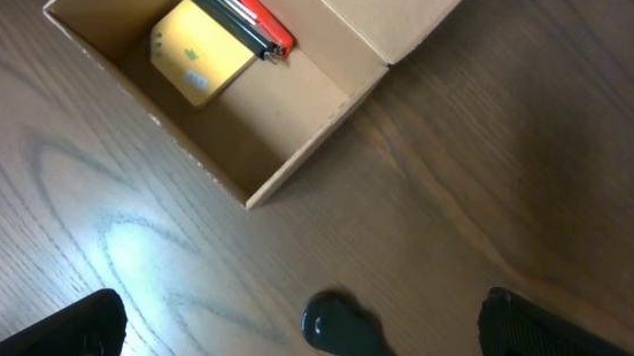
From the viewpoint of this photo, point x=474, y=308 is 34.6 cm away.
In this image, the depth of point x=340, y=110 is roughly 24.3 cm.
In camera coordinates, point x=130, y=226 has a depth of 32.6 cm.
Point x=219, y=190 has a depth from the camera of 33.4 cm.
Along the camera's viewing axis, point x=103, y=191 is 32.6 cm out.
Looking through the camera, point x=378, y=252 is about 34.2 cm away.
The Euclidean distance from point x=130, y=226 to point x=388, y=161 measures 24.2 cm.
